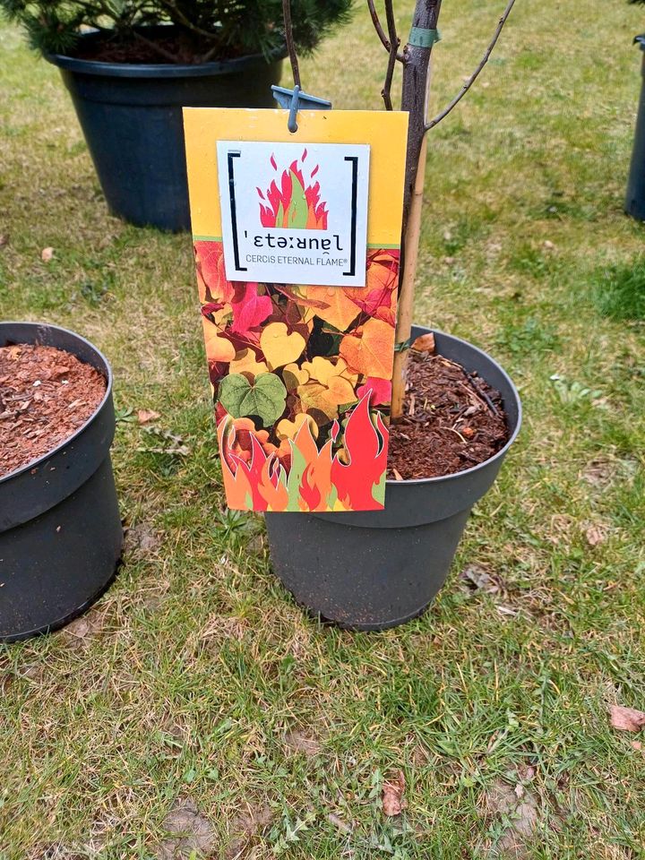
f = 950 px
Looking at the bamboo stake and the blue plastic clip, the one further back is the bamboo stake.
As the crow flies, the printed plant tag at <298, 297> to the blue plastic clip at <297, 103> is 13.5 cm.
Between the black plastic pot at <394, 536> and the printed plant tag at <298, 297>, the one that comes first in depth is the printed plant tag.
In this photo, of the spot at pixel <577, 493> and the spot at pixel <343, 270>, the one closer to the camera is the spot at pixel <343, 270>.
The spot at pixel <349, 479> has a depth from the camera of 76.4 cm.
